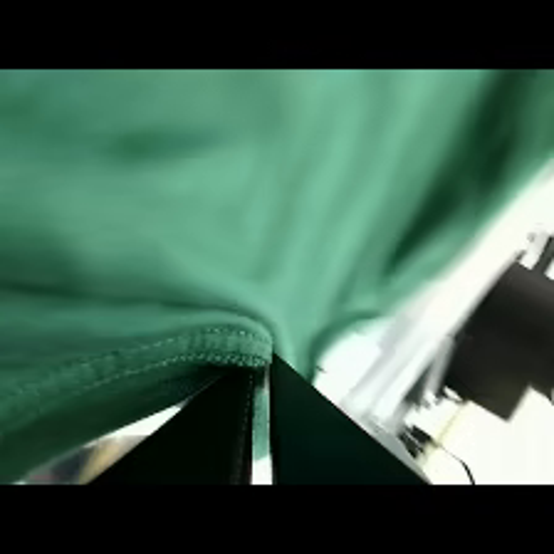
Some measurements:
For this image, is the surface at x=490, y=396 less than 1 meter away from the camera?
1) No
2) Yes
2) Yes
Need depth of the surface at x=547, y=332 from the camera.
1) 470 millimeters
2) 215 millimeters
1) 470 millimeters
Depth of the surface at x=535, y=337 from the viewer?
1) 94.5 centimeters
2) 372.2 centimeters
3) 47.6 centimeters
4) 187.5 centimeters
3) 47.6 centimeters
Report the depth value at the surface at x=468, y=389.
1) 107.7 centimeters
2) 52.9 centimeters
2) 52.9 centimeters
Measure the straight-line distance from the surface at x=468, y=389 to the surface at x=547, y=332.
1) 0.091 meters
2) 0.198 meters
1) 0.091 meters
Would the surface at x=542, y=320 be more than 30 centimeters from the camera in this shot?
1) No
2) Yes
2) Yes
